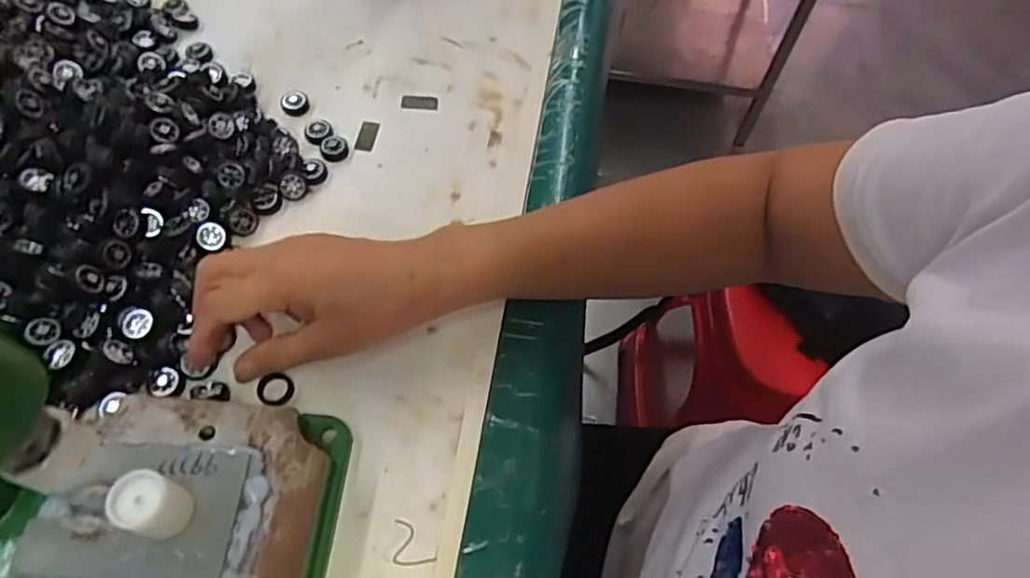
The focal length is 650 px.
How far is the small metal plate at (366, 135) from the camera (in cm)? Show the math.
Edges: (371, 121), (361, 151)
Physical span ≈ 2.3 cm
Span in pixels = √((371 − 361)² + (151 − 121)²) = 32 px
Depth = focal length × physical span / span in pixels = 650 × 2.3 / 32 = 46.7 cm
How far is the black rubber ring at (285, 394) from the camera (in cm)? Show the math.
Edges: (256, 389), (295, 389)
Physical span ≈ 2.3 cm
Span in pixels = 295 − 256 = 39 px
Depth = focal length × physical span / span in pixels = 650 × 2.3 / 39 = 38.3 cm
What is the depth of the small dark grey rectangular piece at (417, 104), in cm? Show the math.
Edges: (400, 102), (438, 103)
Physical span ≈ 2.9 cm
Span in pixels = √((438 − 400)² + (103 − 102)²) = 38 px
Depth = focal length × physical span / span in pixels = 650 × 2.9 / 38 = 49.6 cm
